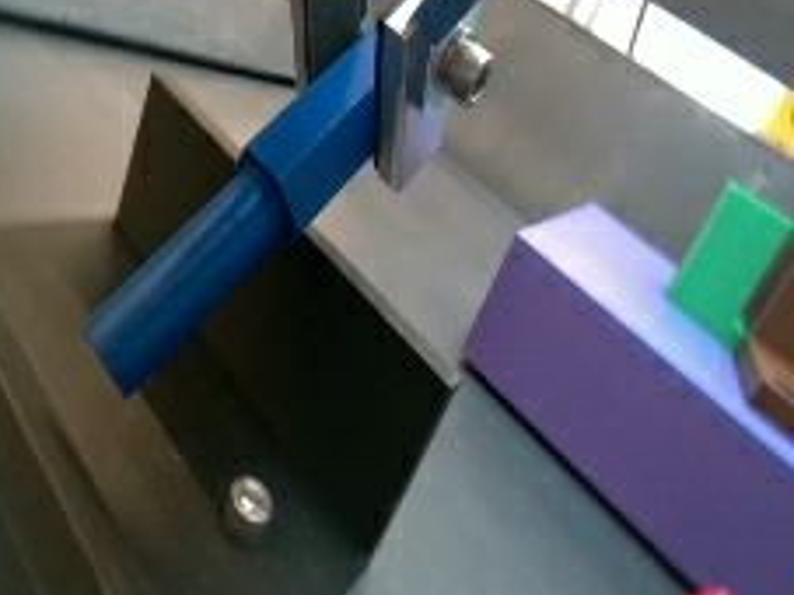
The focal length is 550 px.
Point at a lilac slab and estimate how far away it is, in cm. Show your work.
Pixel: (578, 330)
Edges: (609, 501), (735, 375)
Apparent span = √((735 − 609)² + (501 − 375)²) = 178 px
True span ≈ 7.4 cm
Distance from the camera = focal length × true span / apparent span = 550 × 7.4 / 178 = 22.9 cm
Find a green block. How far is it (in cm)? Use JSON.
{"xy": [743, 236], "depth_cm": 27.2}
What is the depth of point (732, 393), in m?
0.22
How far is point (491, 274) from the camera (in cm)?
36.8
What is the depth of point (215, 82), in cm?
37.8
